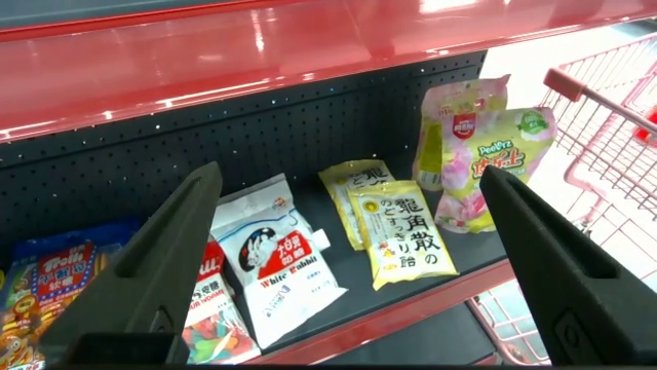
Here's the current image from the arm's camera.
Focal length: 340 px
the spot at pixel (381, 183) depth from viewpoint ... 24.7 inches
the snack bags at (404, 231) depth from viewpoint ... 21.3 inches
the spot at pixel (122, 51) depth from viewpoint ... 5.5 inches
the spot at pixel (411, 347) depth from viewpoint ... 31.9 inches
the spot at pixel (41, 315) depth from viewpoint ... 17.2 inches
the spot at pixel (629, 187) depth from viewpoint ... 19.3 inches
